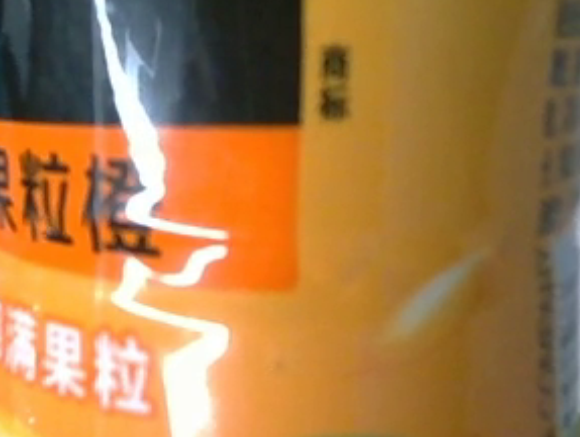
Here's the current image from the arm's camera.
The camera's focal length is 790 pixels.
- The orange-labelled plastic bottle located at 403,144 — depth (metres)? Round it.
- 0.05 m.
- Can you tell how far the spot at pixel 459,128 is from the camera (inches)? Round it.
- 2 in.
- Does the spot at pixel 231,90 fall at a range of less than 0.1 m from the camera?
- Yes.
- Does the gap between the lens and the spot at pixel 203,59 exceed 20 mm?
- Yes.
